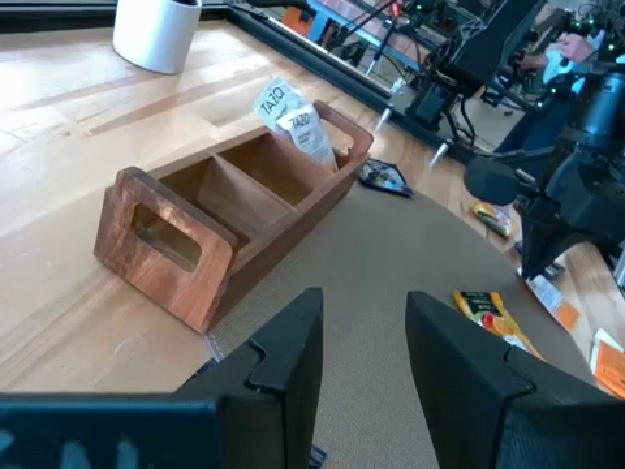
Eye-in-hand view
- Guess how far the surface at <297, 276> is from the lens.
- Depth: 30.4 cm.
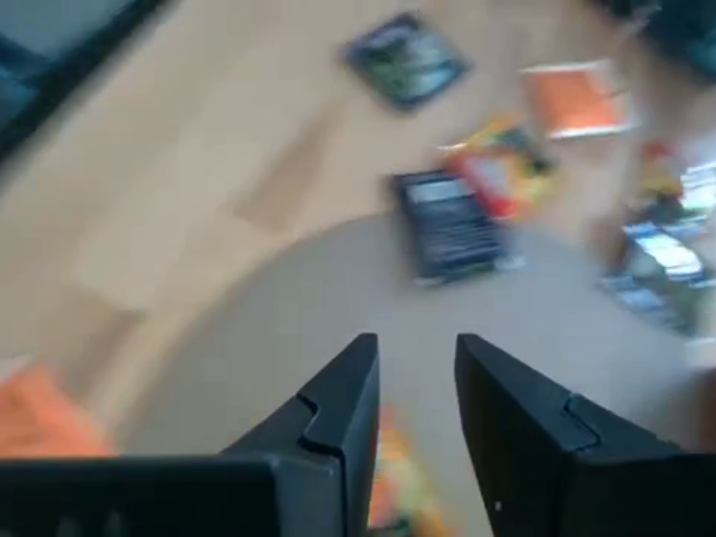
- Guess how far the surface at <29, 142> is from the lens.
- Depth: 24.8 cm.
